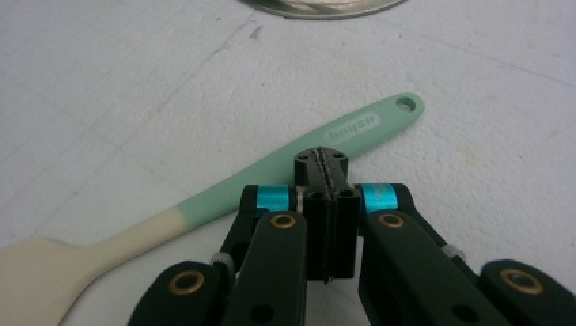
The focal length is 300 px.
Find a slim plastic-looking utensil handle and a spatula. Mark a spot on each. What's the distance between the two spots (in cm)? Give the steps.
Slim plastic-looking utensil handle: pixel (359, 131), depth: about 11.6 cm
Spatula: pixel (49, 268), depth: about 10.3 cm
Gap in the image plane: about 12.2 cm
Depth gap = 11.6 - 10.3 = 1.3 cm
Distance = sqrt(gap in the image plane^2 + depth gap^2) = sqrt(12.2^2 + 1.3^2) = 12.3 cm
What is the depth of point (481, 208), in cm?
10.1
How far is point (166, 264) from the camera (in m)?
0.102
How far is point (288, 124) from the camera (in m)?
0.122
